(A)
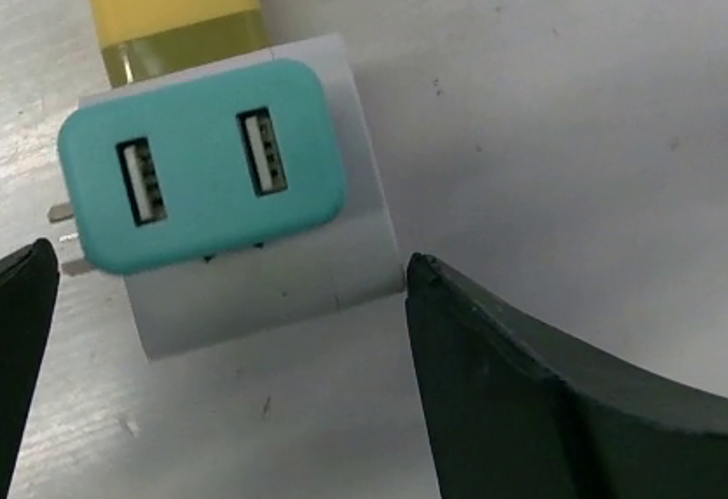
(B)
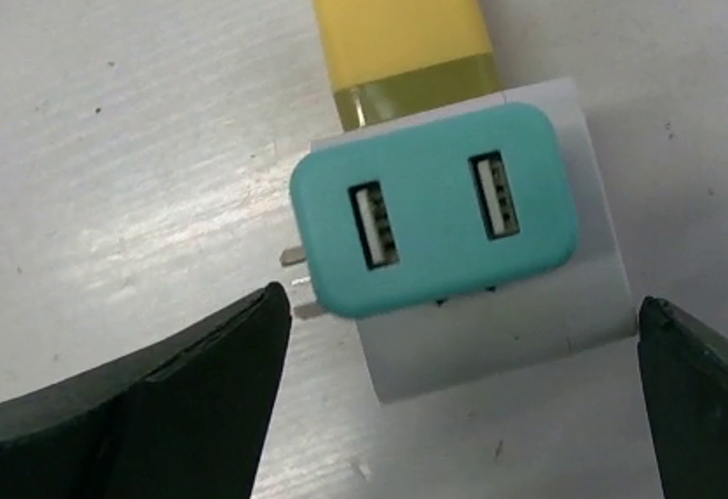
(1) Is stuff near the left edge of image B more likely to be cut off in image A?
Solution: Yes
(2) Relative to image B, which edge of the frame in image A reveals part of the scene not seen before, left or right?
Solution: Right
